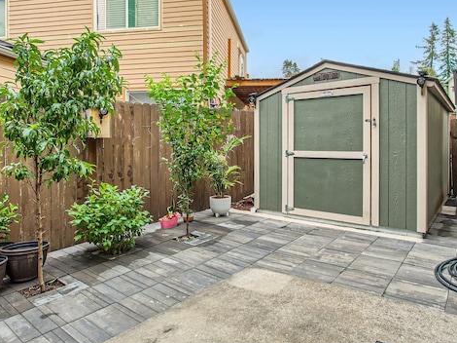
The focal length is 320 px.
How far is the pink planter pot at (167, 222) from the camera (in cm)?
432.4
